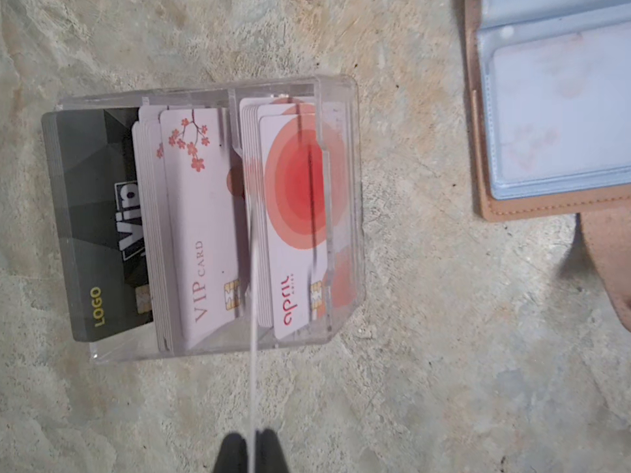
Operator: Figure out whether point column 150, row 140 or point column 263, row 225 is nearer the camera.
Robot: point column 150, row 140
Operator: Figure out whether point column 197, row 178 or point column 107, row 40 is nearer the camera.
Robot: point column 197, row 178
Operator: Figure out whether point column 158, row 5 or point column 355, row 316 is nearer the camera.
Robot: point column 158, row 5
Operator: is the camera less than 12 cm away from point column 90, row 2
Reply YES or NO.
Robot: NO.
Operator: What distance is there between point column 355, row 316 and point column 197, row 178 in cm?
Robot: 11.1
